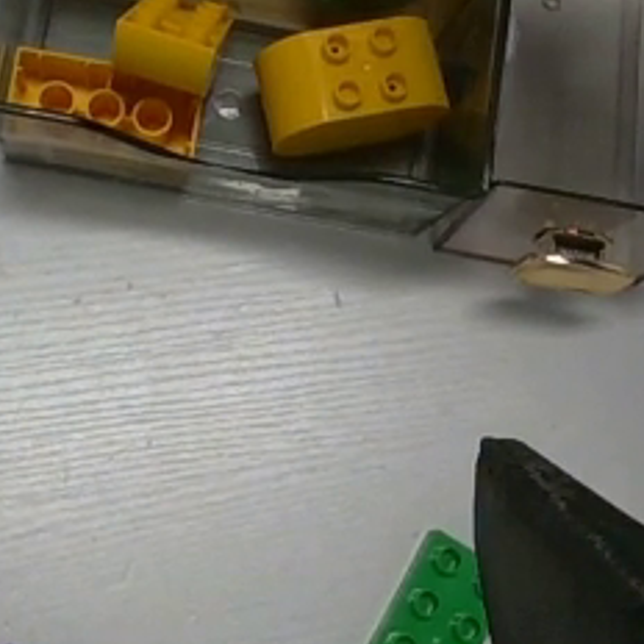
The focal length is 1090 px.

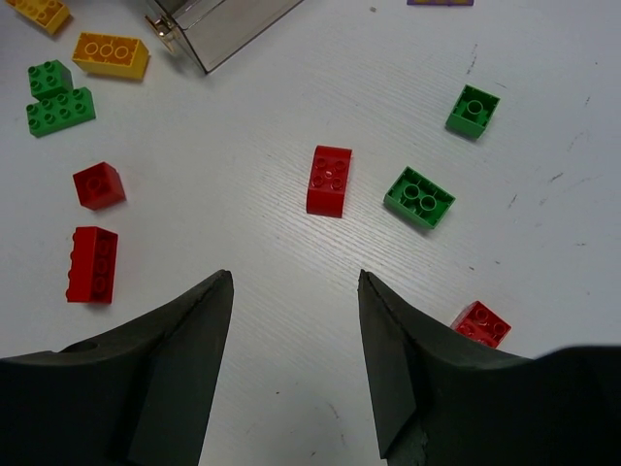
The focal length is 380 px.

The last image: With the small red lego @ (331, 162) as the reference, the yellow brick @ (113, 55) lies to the left in the picture.
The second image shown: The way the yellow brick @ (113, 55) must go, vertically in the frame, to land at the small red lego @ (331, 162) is down.
